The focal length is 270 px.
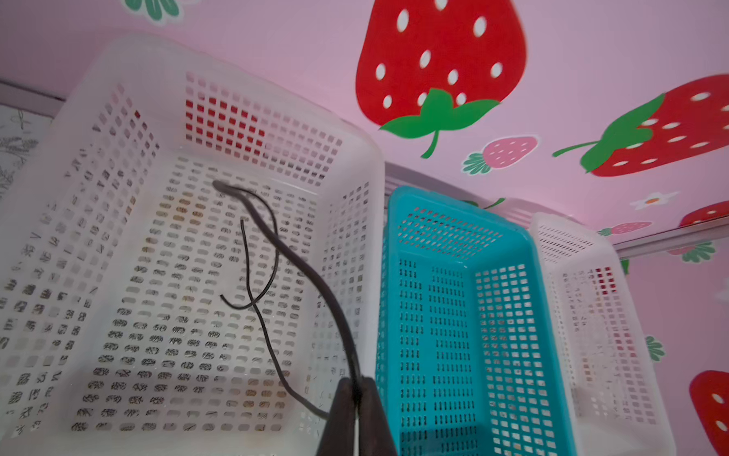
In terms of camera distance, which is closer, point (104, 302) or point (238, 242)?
point (104, 302)

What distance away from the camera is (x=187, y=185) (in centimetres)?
29.8

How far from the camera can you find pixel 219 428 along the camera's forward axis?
0.817ft

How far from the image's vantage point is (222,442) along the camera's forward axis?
0.247 m

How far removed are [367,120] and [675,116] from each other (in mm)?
362

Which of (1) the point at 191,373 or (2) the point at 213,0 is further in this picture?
(1) the point at 191,373

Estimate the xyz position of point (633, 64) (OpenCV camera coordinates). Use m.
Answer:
(0.260, -0.148, 0.277)

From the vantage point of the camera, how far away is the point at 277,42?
0.250 m

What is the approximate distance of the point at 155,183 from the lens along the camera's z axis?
282 mm

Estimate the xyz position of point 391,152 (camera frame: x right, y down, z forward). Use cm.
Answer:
(3.6, -9.7, 38.1)

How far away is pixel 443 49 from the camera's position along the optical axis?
0.260m

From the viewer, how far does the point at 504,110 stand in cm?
32.4

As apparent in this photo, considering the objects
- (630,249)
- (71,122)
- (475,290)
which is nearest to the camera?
(71,122)

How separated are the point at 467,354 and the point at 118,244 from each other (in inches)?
17.93

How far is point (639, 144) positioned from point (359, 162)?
1.238 ft

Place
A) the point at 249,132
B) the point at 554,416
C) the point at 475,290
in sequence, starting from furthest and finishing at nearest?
the point at 475,290 → the point at 554,416 → the point at 249,132

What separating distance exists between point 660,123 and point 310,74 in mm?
418

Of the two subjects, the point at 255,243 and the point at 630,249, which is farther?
the point at 630,249

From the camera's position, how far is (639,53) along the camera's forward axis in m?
0.267

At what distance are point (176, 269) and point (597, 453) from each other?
0.605 m

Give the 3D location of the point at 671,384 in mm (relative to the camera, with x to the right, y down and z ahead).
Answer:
(647, 307, 584)

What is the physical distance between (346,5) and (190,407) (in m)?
0.355

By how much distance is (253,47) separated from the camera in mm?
253
